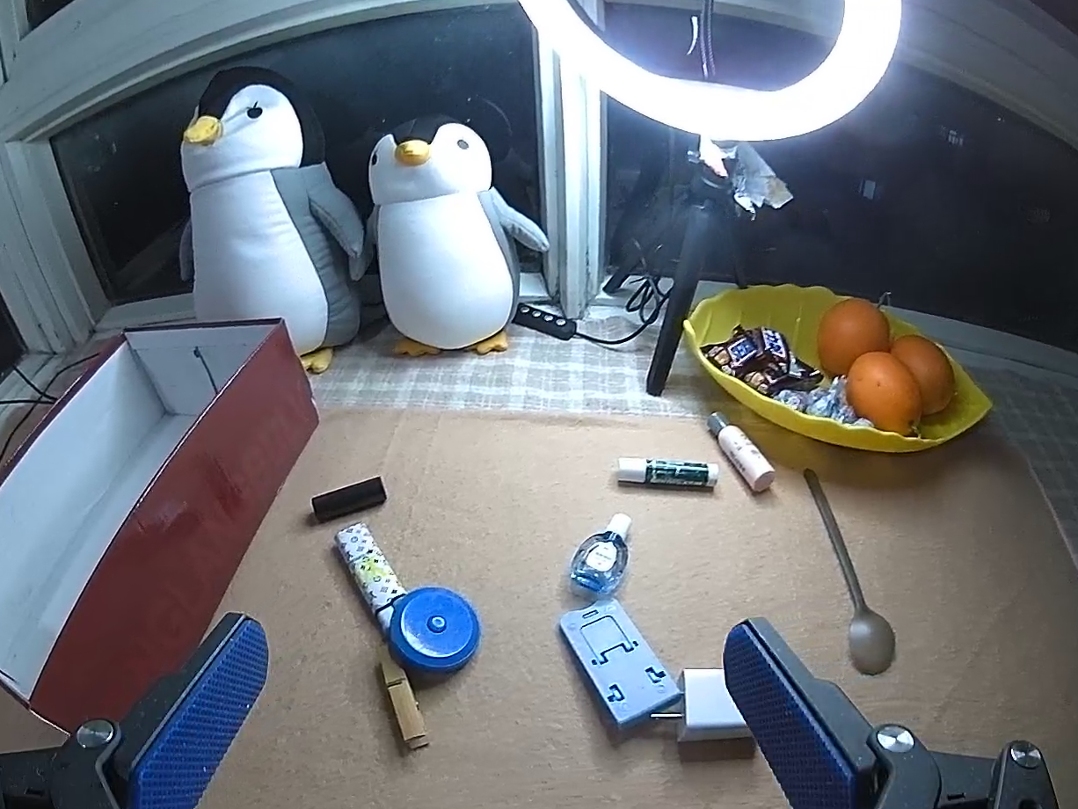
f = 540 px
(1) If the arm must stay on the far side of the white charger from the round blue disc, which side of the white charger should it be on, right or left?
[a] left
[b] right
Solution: b
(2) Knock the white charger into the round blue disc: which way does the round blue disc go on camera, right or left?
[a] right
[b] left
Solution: b
